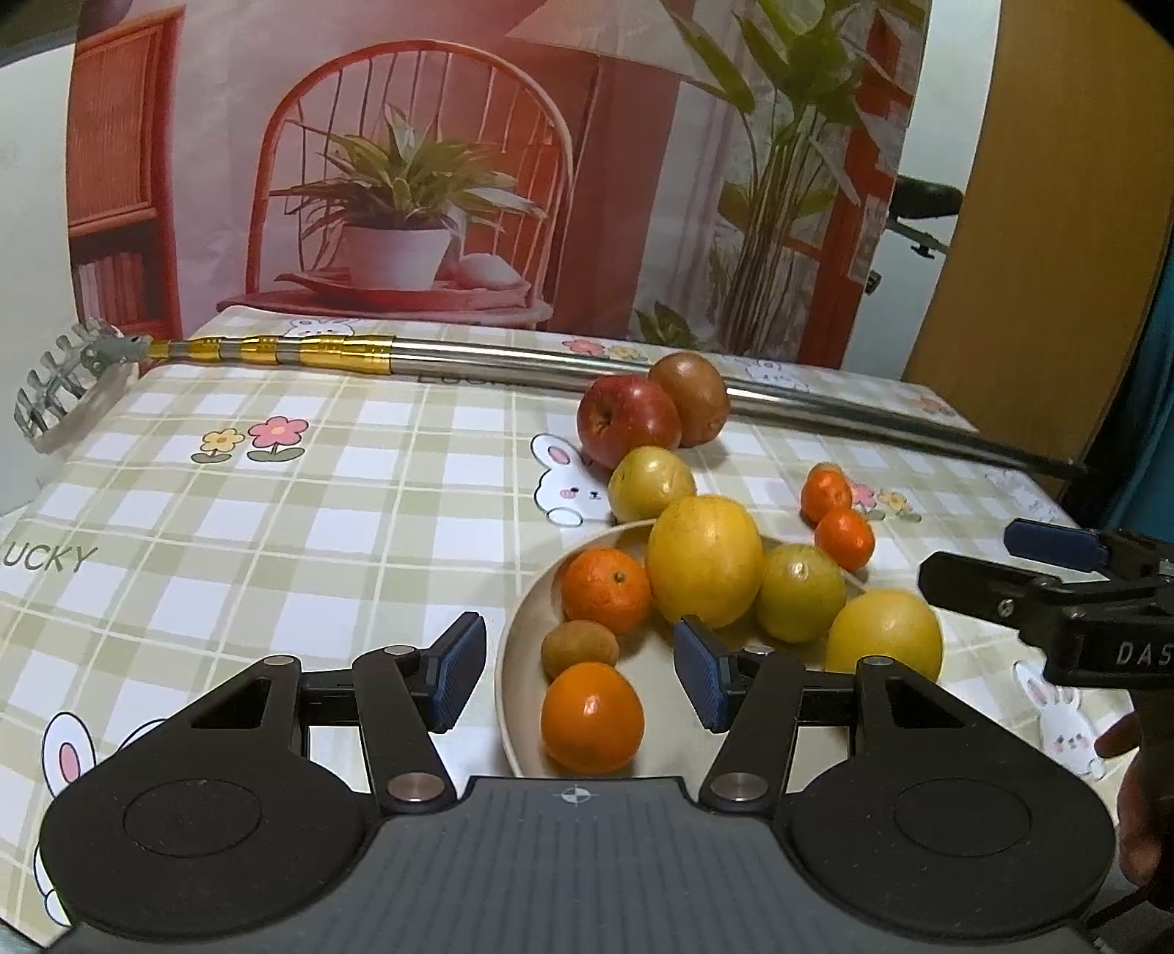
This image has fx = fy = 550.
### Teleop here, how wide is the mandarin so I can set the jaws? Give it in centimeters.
Roughly 4.0 centimeters.

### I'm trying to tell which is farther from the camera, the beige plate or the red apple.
The red apple.

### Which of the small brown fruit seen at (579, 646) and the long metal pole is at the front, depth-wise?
The small brown fruit.

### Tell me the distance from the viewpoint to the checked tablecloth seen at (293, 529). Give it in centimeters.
Roughly 25.7 centimeters.

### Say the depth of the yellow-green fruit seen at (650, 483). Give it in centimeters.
Roughly 28.0 centimeters.

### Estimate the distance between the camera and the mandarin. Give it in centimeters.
Roughly 21.7 centimeters.

